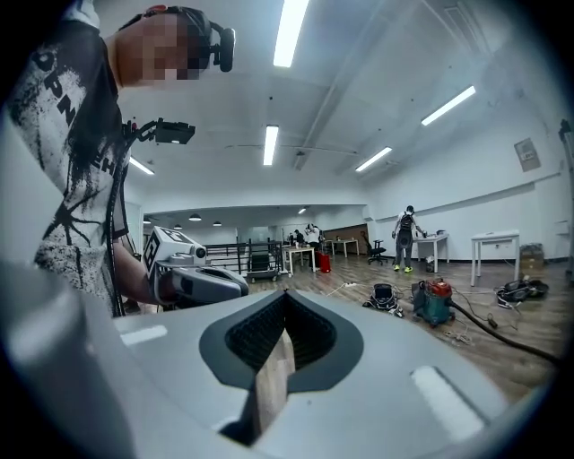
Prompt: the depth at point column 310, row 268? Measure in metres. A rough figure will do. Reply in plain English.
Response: The distance between the lens and point column 310, row 268 is 4.34 metres.

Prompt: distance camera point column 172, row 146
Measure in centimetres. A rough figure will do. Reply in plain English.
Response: Point column 172, row 146 lies at roughly 279 centimetres from the camera.

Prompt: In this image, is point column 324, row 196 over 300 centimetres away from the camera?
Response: Yes.

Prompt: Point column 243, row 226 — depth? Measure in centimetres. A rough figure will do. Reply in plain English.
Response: Point column 243, row 226 sits 524 centimetres from the camera.

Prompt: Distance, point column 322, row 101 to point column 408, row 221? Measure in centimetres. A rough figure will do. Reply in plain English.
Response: Point column 322, row 101 and point column 408, row 221 sit about 323 centimetres from each other.

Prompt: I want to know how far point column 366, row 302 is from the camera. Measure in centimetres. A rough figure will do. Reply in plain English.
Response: The range from the camera to point column 366, row 302 is 167 centimetres.

